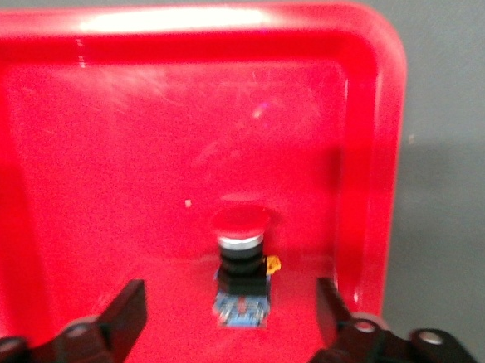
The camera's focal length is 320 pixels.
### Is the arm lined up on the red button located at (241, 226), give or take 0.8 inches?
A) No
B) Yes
A

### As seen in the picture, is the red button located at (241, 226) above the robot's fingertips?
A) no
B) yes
B

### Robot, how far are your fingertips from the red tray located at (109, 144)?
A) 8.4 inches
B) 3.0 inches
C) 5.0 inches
C

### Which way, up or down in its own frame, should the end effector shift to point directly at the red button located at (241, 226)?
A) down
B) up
B

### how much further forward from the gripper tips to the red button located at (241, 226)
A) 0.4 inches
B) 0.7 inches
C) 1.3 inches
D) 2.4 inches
C

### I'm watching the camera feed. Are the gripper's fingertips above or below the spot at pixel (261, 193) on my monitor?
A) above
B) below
B

